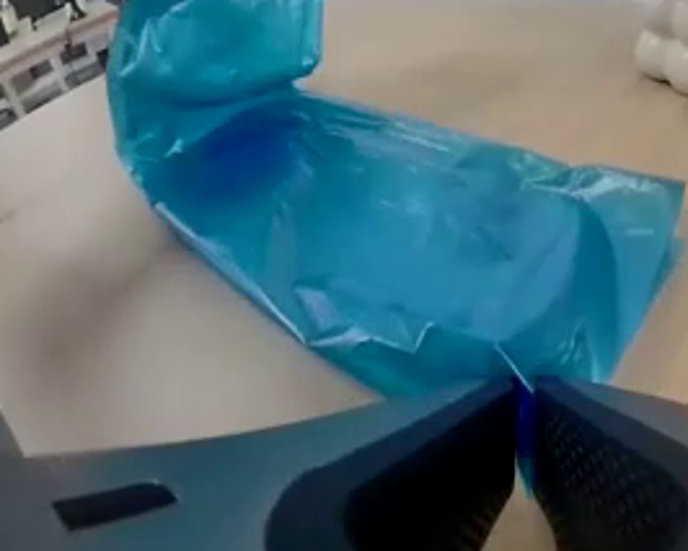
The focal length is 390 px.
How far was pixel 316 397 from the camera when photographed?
16.6cm

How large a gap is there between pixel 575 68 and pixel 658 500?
0.351 m

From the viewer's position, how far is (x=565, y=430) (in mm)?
82

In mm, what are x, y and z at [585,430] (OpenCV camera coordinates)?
(47, 36, 72)

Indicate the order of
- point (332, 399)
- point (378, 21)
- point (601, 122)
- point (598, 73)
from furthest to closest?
point (378, 21) > point (598, 73) > point (601, 122) > point (332, 399)

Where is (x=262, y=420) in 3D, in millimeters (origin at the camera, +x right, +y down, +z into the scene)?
(-32, 53, 157)

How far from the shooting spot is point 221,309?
0.204m

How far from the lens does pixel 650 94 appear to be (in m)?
0.217

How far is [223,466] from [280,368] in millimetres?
104

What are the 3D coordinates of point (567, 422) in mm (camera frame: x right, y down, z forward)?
(48, 37, 81)

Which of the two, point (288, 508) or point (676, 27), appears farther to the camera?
point (676, 27)

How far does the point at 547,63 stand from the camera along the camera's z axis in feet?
0.951

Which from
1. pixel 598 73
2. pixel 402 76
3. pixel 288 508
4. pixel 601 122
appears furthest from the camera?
pixel 402 76

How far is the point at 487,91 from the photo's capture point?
27.5 cm

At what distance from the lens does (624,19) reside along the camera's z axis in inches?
13.46

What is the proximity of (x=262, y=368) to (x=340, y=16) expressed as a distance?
555 mm

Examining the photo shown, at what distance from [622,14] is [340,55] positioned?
0.394 metres

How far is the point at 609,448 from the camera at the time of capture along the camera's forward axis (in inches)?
2.52

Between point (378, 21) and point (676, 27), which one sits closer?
point (676, 27)

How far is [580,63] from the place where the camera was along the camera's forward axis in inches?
10.86

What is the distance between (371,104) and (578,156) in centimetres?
17.6

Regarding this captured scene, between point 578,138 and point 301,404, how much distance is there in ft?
0.703
